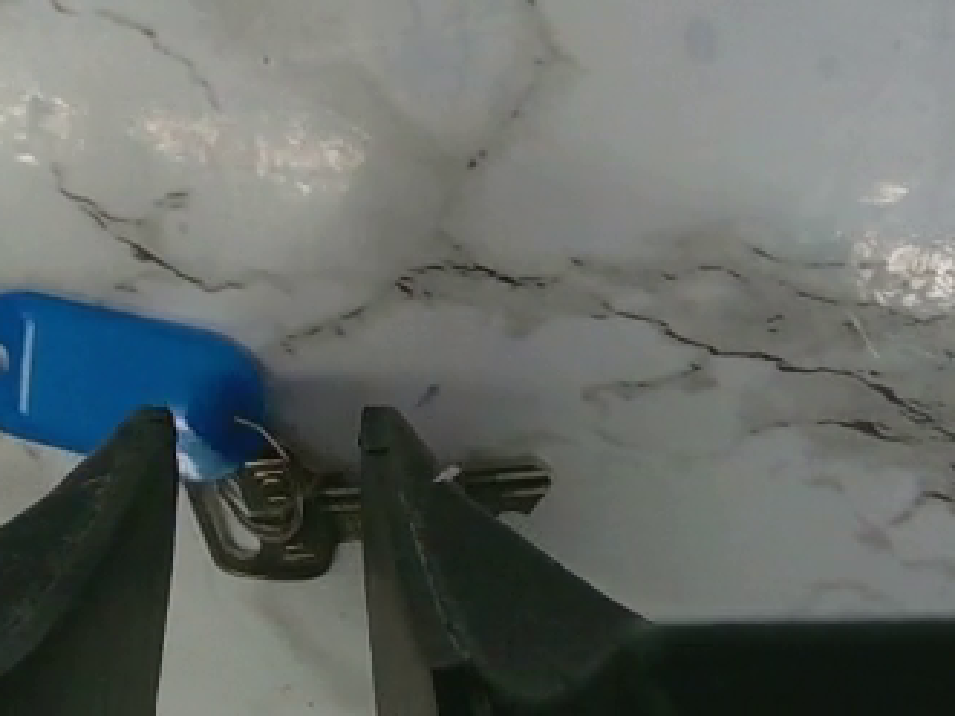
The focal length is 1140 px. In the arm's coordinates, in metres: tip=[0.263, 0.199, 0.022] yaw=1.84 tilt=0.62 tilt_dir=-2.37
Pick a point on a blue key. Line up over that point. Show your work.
Blue key: at (56, 370)
Spot straight below the gripper: (289, 402)
Gap right in the image ≈ -0.035 m
Gap up in the image ≈ 0.002 m
Image right, in the arm's axes = (cos(yaw), sin(yaw)) = (cos(1.84), sin(1.84)) = (-0.266, 0.964)
Image up, in the arm's axes = (-sin(yaw), cos(yaw)) = (-0.964, -0.266)
Move = gap right × image right + gap up × image up = -0.035 × (-0.266, 0.964) + 0.002 × (-0.964, -0.266) = (0.007, -0.034) m
Target = tip + move = (0.263, 0.199) + (0.007, -0.034) = (0.270, 0.165) m
Length of the move = √(0.007² + (-0.034)²) = 0.035 m
Lined up to begin with (within 0.02 m)? 0.035 ≥ 0.02, so no
